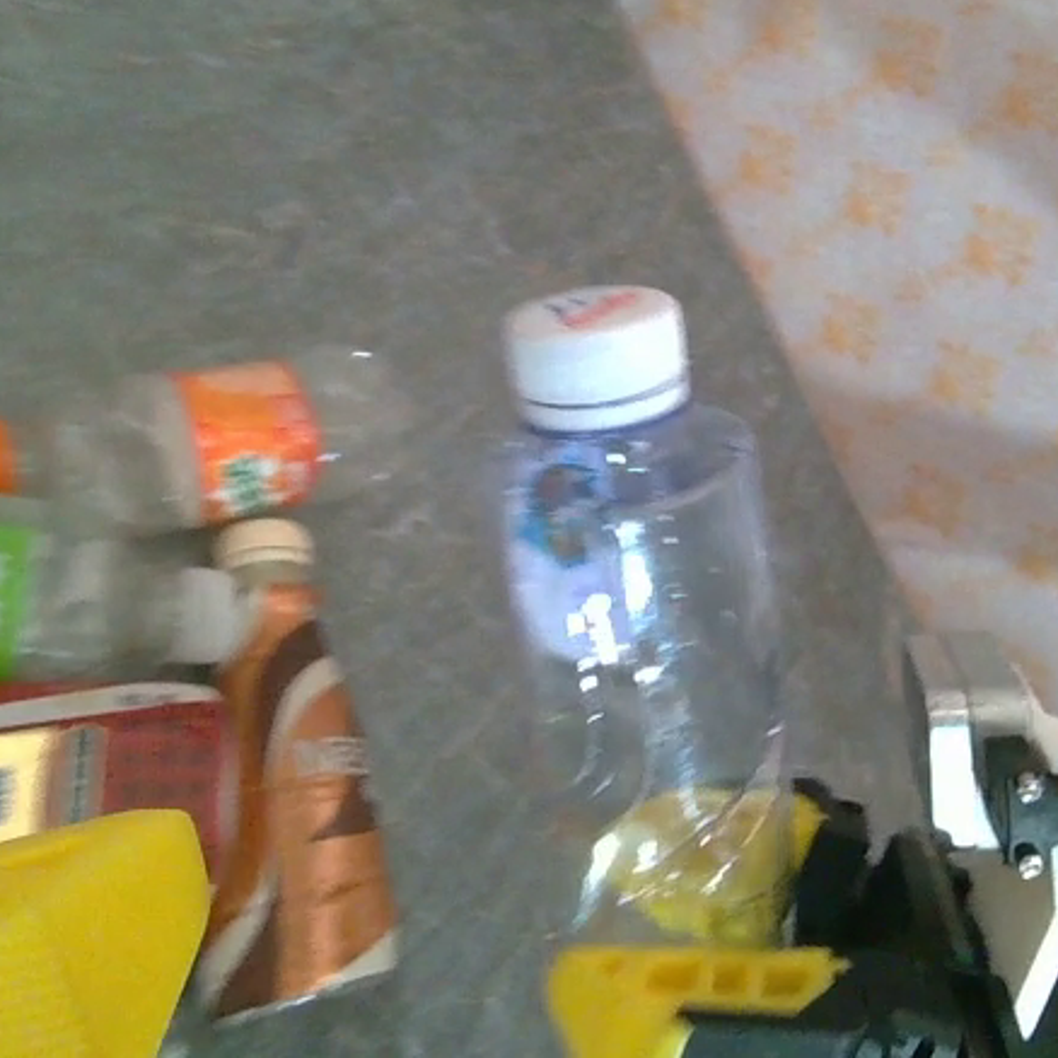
Measuring each object's horizontal distance from the right edge of the image, which is closer, the white cap at (593,356) or the small cream cap at (259,539)?
Answer:
the white cap
Which side of the small cream cap at (259,539), right or left from the camera's view, is nearer to the white cap at (593,356) for a hand to reach in?
Answer:
right
If a level laser beam moves downward across the image from its top, which of the small cream cap at (259,539) or the white cap at (593,356) does it cross first?
Answer:
the white cap
A graduated filter darkens the photo progressively toward its top edge. Which of the brown bottle at (303,923) or the small cream cap at (259,539) gets darkened more?
Answer:
the small cream cap
Under the convention that brightness falls off with distance from the lens in a depth image, which object shows up more dimly, the white cap at (593,356) or the brown bottle at (303,923)?
Answer:
the brown bottle
If the camera may only move in a straight line, which of the white cap at (593,356) or the brown bottle at (303,923) is the longer trip to bump?
Answer:
the brown bottle
